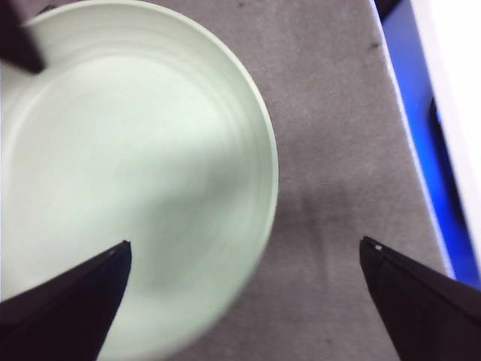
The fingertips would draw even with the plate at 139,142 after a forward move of 0.099m.
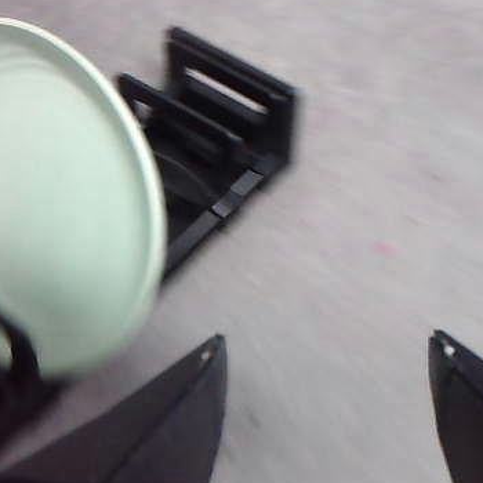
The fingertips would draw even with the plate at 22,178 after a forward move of 0.223m.
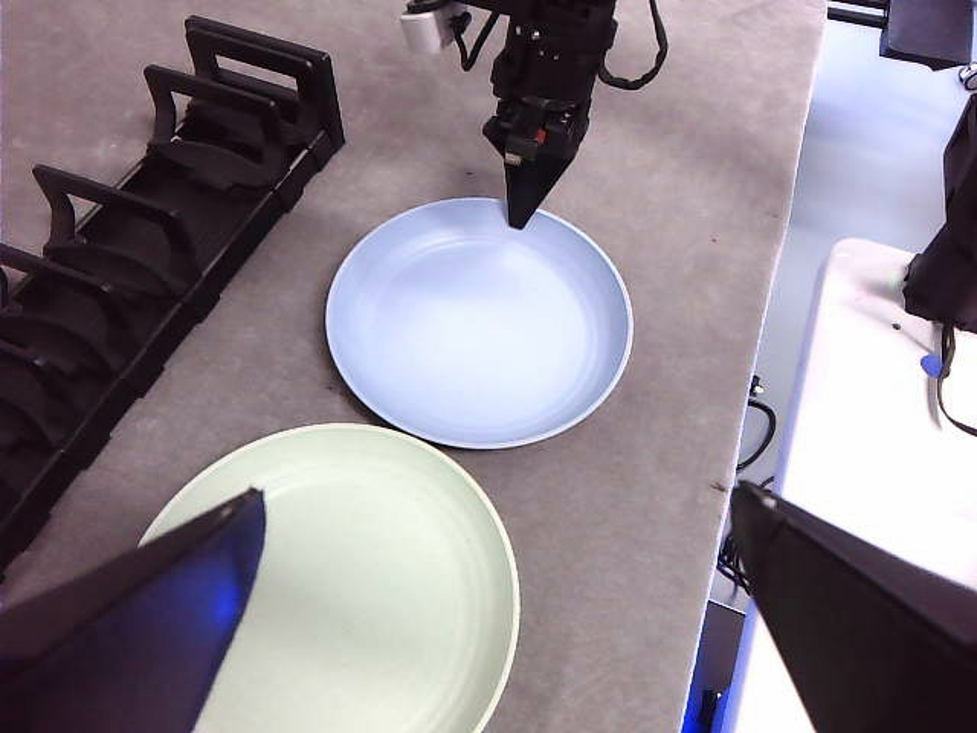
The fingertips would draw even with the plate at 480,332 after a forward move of 0.335m.
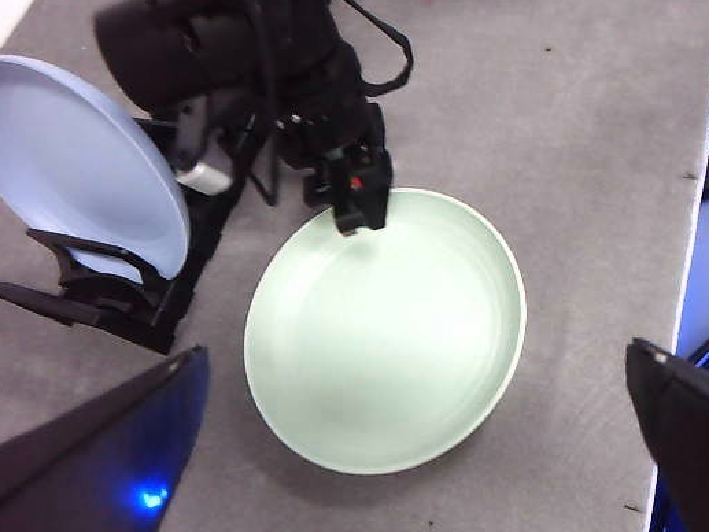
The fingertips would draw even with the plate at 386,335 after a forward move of 0.272m.
